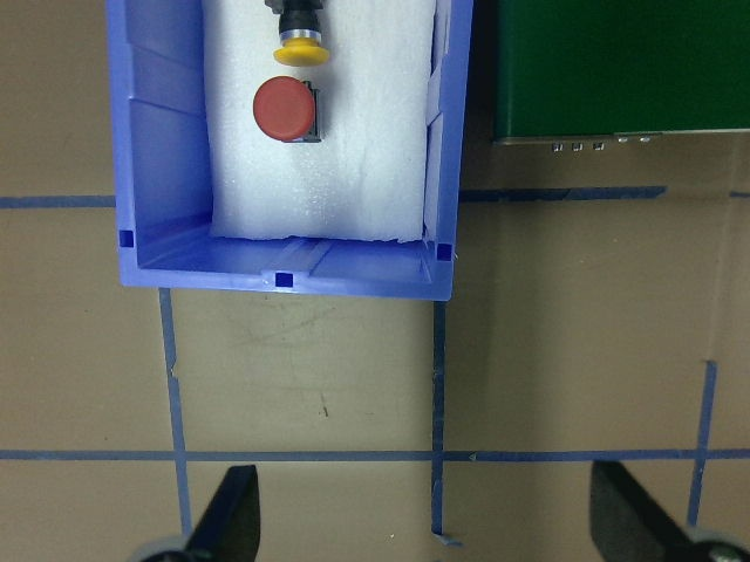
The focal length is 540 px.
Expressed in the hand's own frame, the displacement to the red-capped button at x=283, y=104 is 3 inches to the left, 6 inches up and 7 inches forward.
